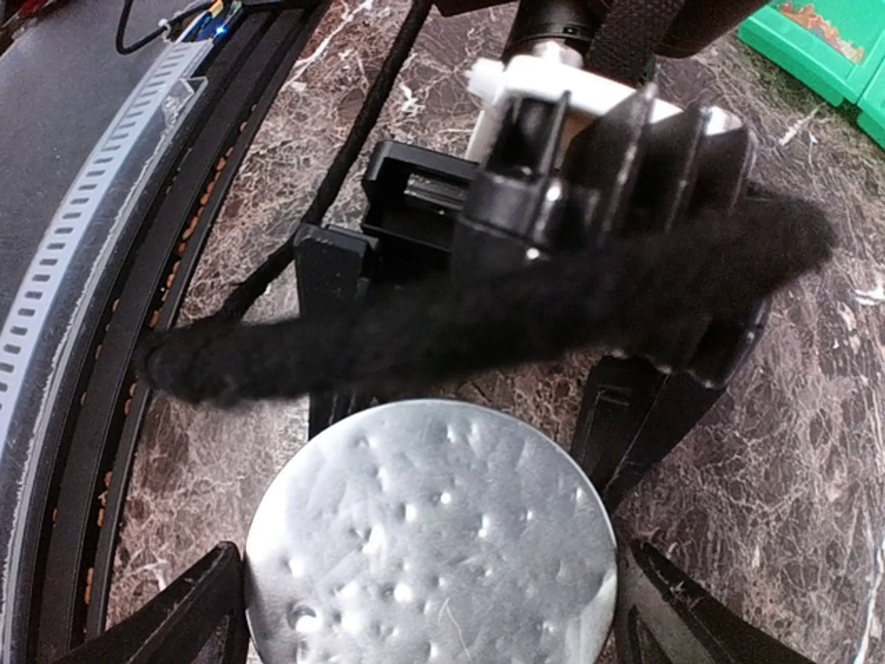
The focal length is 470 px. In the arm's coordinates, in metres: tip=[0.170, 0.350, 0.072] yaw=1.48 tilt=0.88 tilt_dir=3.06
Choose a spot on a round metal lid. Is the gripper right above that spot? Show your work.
Round metal lid: pixel (432, 531)
Spot straight below the gripper: (431, 573)
Offset right in the image ≈ 0.001 m
Offset up in the image ≈ 0.009 m
Image right, in the arm's axes = (cos(yaw), sin(yaw)) = (cos(1.48), sin(1.48)) = (0.091, 0.996)
Image up, in the arm's axes = (-sin(yaw), cos(yaw)) = (-0.996, 0.091)
Move = offset right * image right + offset up * image up = 0.001 * (0.091, 0.996) + 0.009 * (-0.996, 0.091) = (-0.009, 0.002) m
Goal = tip + move = (0.170, 0.350) + (-0.009, 0.002) = (0.161, 0.352) m
Distance to move = sqrt((-0.009)^2 + 0.002^2) = 0.009 m
Lined up (within 0.02 m)? 0.009 < 0.02, so yes
